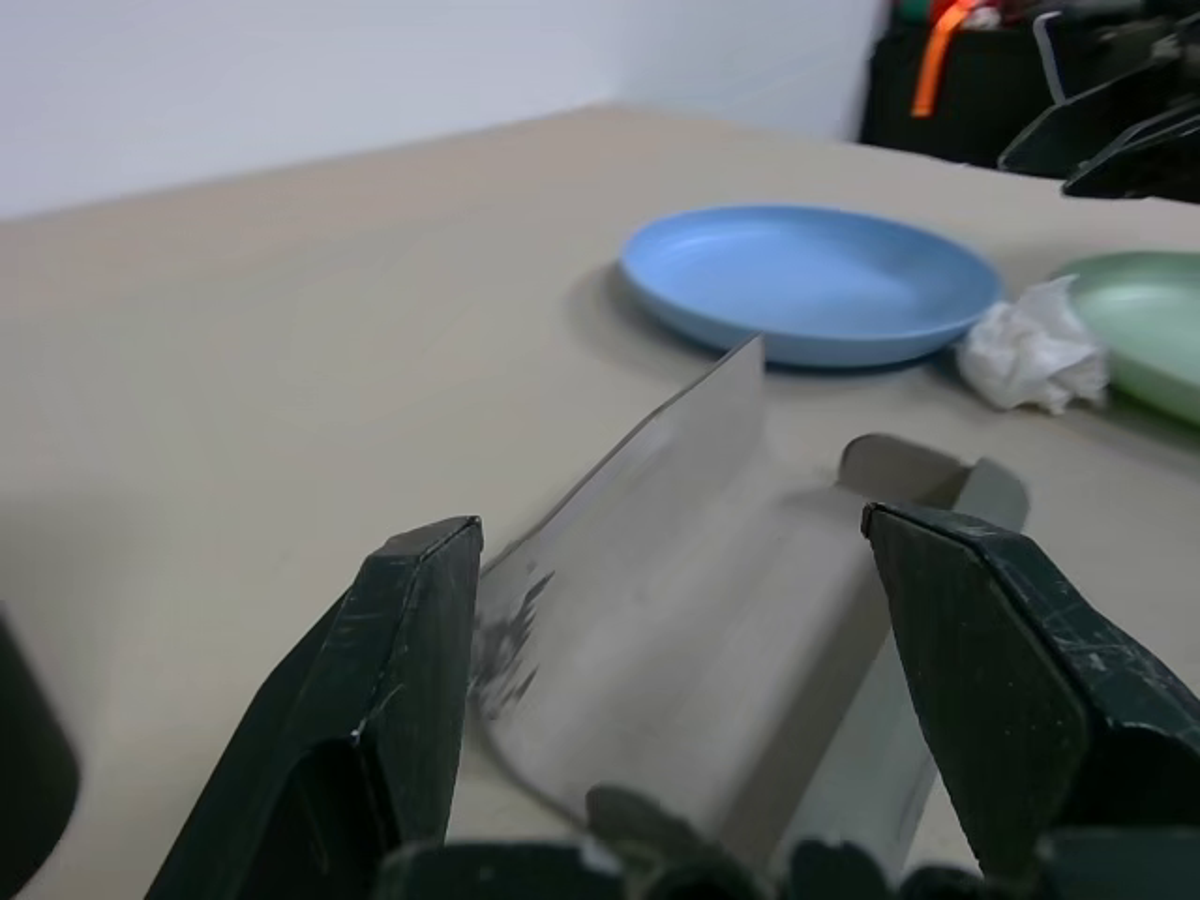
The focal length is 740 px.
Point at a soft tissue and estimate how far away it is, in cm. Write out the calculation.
Location: (1032, 351)
Endpoints: (972, 384), (1091, 334)
Apparent size = sqrt((1091 - 972)^2 + (384 - 334)^2) = 129 px
Physical size: about 5.5 cm
Distance = focal length * physical size / apparent size = 740 * 5.5 / 129 = 31.6 cm
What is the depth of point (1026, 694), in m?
0.068
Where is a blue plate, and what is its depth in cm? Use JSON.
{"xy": [844, 289], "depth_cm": 41.3}
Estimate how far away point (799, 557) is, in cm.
23.1
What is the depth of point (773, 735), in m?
0.181
